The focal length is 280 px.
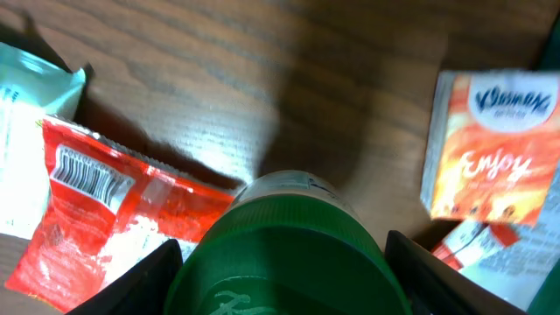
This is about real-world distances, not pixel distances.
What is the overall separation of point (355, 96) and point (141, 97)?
0.122 meters

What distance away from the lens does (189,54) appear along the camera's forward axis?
0.503 ft

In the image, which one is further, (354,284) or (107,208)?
(107,208)

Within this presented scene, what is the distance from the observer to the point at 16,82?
142 mm

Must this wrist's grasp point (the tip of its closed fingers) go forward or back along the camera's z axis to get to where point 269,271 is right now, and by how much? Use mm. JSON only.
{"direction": "back", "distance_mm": 23}

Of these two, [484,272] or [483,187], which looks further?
[484,272]

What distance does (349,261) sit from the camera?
2.74 inches

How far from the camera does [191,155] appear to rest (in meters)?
0.173

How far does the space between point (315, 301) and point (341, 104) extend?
0.111m

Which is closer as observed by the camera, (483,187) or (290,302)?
(290,302)

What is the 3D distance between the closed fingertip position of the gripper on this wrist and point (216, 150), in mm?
93

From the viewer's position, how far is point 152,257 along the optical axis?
7.7 centimetres

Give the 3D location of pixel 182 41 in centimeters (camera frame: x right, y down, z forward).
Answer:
(-5.1, -6.1, 15.1)

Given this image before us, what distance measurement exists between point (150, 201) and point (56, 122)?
6.5 centimetres

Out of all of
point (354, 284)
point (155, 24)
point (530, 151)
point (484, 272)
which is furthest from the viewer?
point (484, 272)

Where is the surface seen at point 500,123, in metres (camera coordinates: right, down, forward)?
(0.101, -0.015, 0.127)

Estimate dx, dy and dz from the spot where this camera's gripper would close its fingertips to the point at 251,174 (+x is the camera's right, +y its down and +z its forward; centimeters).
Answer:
(-1.6, -2.3, 8.1)

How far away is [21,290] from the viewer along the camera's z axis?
0.184 m

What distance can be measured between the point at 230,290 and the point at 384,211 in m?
0.132

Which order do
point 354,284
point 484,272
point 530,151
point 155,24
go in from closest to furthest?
1. point 354,284
2. point 530,151
3. point 155,24
4. point 484,272

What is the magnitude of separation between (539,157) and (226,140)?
15.6 centimetres

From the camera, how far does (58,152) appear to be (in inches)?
5.93

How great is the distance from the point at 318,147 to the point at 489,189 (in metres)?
0.087

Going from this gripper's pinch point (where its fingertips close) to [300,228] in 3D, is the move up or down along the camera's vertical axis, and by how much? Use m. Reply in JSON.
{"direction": "up", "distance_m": 0.017}

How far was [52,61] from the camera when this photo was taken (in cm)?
15.8

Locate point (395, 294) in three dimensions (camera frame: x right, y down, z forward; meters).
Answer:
(0.030, 0.035, 0.071)

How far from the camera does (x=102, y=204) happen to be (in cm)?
15.4
